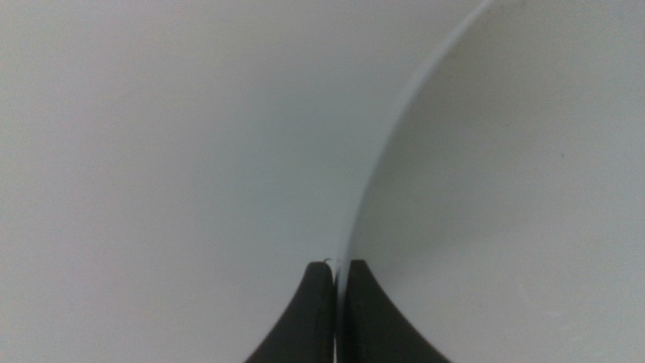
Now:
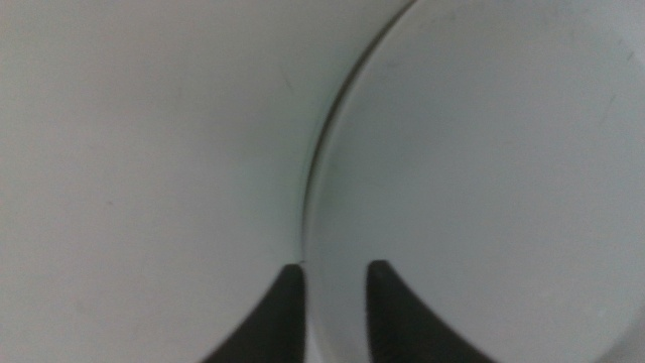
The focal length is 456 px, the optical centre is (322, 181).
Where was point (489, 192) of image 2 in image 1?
out of view
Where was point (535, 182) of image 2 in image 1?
out of view
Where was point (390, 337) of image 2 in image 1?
on the gripper
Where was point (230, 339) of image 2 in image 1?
on the gripper
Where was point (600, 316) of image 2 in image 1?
out of view
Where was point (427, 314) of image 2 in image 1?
on the gripper
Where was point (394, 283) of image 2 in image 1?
on the gripper
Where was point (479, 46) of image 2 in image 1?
out of view
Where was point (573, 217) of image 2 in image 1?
out of view
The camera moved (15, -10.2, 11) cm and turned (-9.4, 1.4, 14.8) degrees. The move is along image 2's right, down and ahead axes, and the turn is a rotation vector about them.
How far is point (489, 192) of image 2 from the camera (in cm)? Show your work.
Same point in image 1: out of view, so can't triangulate
Depth by eye ≈ 18.6 cm
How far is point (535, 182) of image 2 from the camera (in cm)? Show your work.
Same point in image 1: out of view, so can't triangulate
Depth by eye ≈ 19.1 cm
